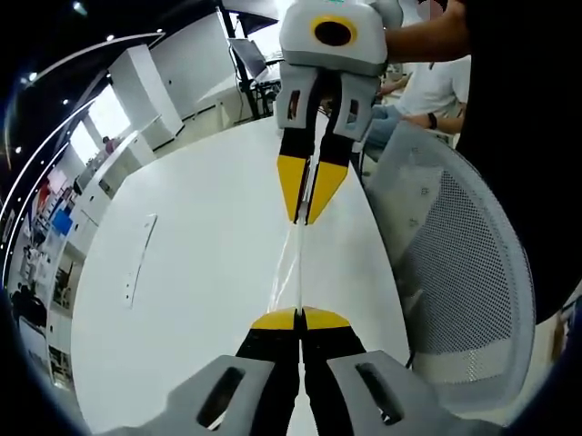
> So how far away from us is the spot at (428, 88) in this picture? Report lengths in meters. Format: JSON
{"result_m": 0.575}
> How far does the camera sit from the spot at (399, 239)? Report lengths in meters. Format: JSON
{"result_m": 0.294}
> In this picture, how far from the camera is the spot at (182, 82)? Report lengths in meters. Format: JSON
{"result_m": 2.995}
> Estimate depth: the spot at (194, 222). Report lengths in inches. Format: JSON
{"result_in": 16.7}
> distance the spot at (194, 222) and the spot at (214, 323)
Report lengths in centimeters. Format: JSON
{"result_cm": 25.5}
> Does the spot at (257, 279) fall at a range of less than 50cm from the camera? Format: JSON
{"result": true}
